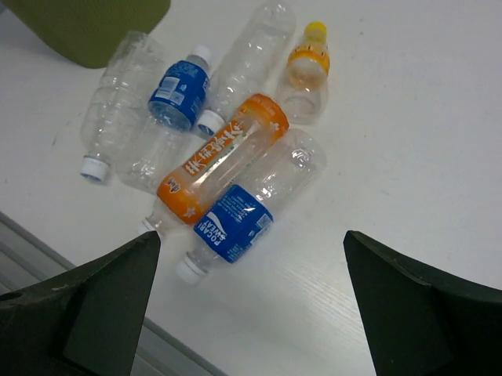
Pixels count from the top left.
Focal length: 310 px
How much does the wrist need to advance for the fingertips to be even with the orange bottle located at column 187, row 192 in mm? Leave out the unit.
141

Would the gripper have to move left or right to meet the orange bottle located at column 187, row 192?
left

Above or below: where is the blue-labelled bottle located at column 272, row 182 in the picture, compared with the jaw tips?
Above

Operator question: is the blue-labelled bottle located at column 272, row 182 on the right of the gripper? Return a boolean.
True

